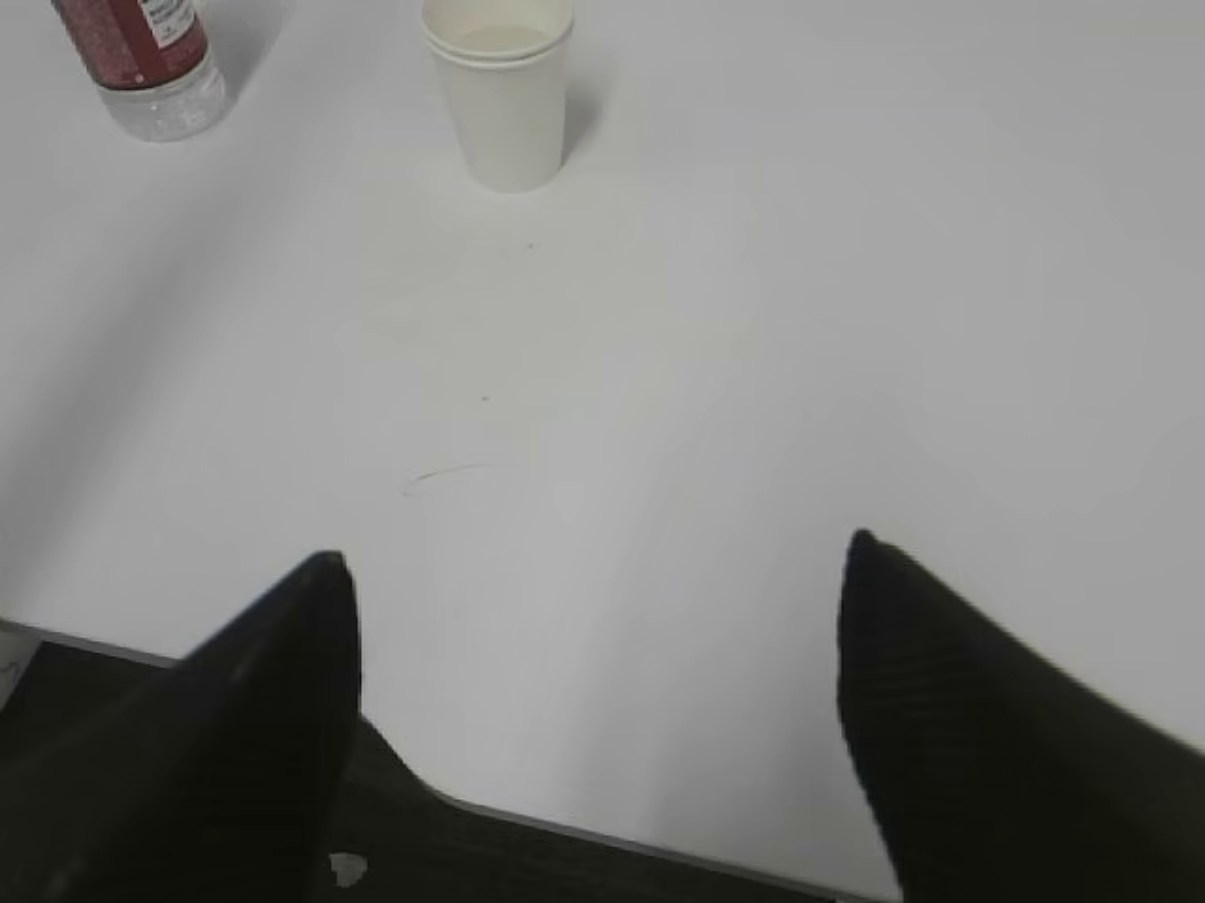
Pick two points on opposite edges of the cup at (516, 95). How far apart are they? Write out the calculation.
Real span ≈ 5.9 cm
Edges: (445, 95), (565, 95)
Span in pixels = 565 - 445 = 120 px
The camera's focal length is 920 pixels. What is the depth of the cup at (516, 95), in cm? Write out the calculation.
Depth = focal length · real span / span in pixels = 920 · 5.9 / 120 = 45.2 cm
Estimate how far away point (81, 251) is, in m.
0.474
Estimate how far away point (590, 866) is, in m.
0.339
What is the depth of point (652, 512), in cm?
38.8
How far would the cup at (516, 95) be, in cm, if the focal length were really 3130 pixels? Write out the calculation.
Depth = focal length · real span / span in pixels = 3130 · 5.9 / 120 = 153.9 cm
